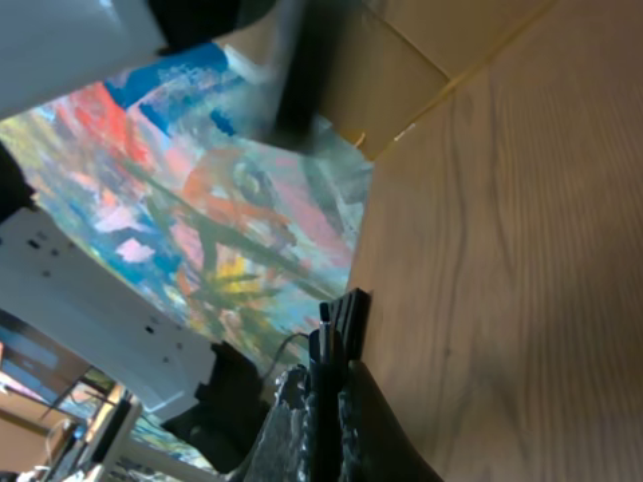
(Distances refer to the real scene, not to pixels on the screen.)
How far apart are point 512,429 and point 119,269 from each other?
130.0 centimetres

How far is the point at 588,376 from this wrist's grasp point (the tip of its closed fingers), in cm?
25.0

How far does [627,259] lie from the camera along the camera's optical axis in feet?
0.962

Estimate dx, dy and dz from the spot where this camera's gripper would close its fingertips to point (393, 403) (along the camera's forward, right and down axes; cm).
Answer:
(31.4, 6.9, 11.8)

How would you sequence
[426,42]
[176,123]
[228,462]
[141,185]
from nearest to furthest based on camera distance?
[228,462] → [426,42] → [176,123] → [141,185]

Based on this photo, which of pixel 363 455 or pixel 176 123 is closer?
pixel 363 455

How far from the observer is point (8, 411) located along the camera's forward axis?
296.5cm

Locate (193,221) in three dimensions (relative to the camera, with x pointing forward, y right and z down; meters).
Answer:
(1.118, -0.330, -0.050)

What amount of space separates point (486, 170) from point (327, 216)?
536mm

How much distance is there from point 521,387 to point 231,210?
0.854 metres

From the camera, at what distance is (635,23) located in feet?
1.377

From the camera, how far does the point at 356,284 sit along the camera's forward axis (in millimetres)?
605

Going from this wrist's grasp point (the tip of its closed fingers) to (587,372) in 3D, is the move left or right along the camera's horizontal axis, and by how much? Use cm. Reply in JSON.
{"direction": "right", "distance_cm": 16.9}

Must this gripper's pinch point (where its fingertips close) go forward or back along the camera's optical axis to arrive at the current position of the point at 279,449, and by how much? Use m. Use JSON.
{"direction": "back", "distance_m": 0.032}

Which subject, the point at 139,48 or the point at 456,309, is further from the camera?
the point at 456,309

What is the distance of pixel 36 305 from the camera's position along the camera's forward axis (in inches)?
11.61

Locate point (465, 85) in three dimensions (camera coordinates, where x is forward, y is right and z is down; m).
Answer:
(0.672, 0.223, -0.242)

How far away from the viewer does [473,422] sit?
324mm

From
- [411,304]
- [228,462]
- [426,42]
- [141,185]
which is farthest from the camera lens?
[141,185]

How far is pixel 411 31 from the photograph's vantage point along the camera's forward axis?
0.661m

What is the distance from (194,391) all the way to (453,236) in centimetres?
30.5

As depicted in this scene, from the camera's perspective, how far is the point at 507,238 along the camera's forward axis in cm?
40.5

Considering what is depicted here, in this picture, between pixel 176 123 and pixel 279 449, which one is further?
pixel 176 123

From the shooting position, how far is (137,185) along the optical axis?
1.064 metres

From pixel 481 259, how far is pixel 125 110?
799 millimetres

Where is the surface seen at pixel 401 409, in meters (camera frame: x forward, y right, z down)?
(0.397, 0.073, 0.153)

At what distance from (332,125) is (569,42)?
0.412 meters
